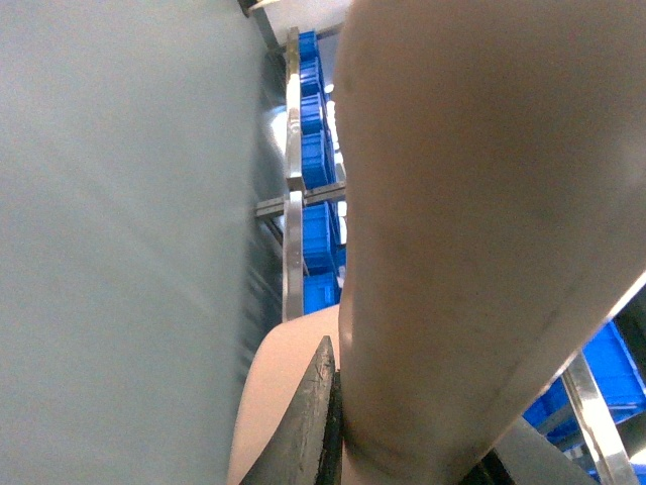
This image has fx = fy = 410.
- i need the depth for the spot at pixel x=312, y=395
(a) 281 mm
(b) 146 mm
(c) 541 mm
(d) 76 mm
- d
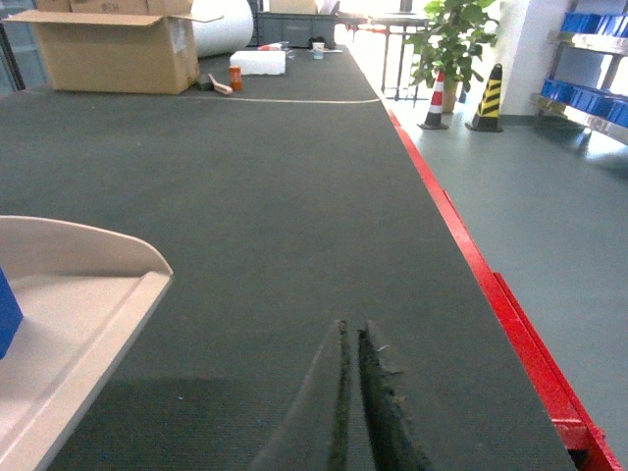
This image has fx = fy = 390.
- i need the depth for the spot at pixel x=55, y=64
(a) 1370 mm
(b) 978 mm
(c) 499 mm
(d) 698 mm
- a
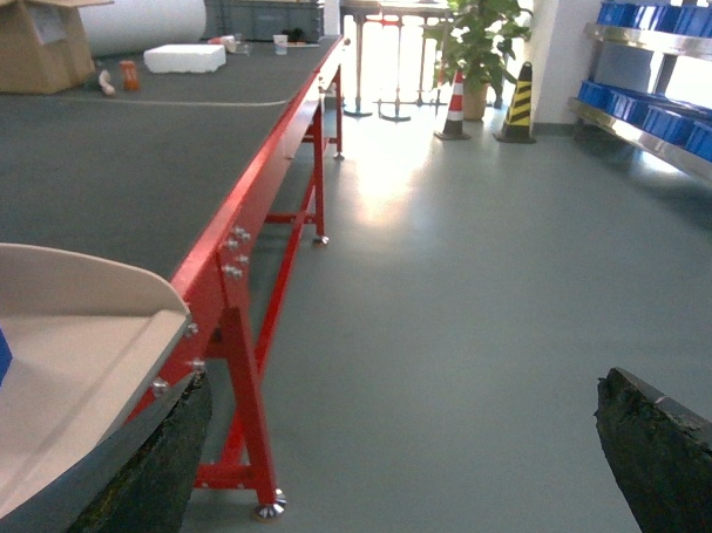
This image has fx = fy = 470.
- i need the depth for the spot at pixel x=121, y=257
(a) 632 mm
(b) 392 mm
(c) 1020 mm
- a
